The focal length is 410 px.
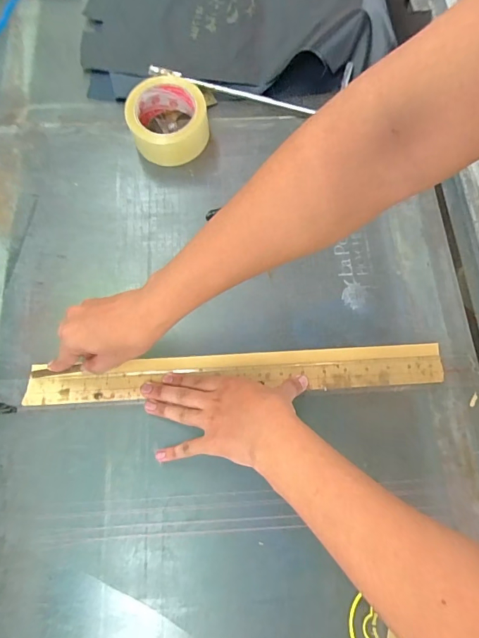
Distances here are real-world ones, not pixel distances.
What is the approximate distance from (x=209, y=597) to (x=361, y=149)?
421 millimetres

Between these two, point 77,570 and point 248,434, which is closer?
point 248,434

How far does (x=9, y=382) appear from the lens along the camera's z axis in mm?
466

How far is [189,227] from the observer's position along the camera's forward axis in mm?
536

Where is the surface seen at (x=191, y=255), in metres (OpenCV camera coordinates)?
(-0.040, -0.052, 0.340)

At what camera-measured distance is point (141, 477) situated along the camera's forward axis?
17.29 inches

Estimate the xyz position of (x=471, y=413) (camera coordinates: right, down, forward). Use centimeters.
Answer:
(26.7, 10.8, 47.1)

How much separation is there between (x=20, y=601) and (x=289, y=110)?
672mm

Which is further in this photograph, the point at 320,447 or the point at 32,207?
the point at 32,207

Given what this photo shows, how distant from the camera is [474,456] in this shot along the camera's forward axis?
45.7 centimetres

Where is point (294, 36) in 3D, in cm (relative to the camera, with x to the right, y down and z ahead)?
(8.5, -43.4, 62.8)

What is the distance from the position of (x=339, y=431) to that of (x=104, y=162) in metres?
0.464

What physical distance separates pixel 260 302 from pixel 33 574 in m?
0.371

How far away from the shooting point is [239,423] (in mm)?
366

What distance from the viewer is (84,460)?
43.9 centimetres

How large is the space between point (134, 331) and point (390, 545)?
259 millimetres

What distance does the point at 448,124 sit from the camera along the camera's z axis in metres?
0.218

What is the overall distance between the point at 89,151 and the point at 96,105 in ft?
0.272

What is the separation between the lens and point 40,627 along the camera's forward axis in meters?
0.390

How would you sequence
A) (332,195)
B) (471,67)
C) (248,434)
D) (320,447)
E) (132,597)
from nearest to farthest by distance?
1. (471,67)
2. (332,195)
3. (320,447)
4. (248,434)
5. (132,597)

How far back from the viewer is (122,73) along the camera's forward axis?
60.2 cm

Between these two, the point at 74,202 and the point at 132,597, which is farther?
the point at 74,202

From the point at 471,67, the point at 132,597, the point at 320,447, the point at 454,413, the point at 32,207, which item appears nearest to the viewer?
the point at 471,67
